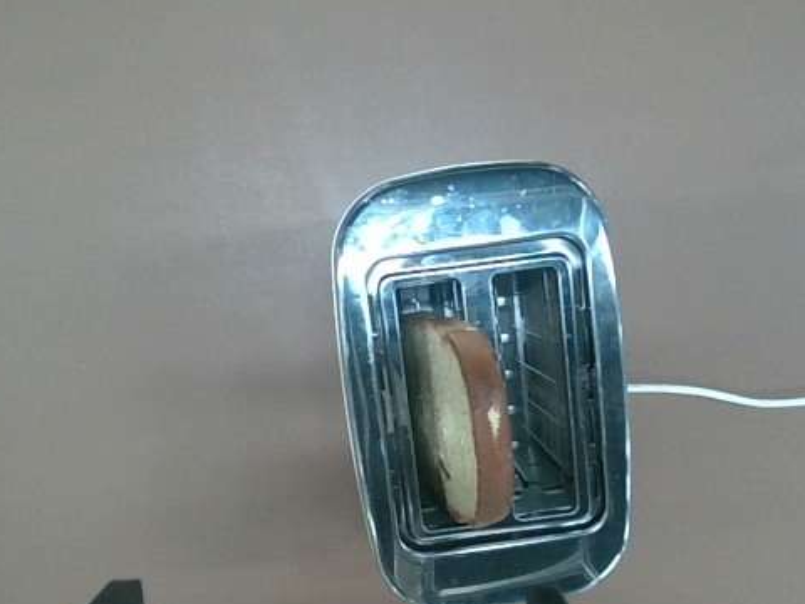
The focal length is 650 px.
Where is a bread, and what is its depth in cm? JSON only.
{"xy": [457, 393], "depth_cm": 31.9}
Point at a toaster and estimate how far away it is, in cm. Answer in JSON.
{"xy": [493, 244], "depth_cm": 34.4}
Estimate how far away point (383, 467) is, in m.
0.359
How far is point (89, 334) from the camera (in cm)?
53.0
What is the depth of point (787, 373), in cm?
54.4
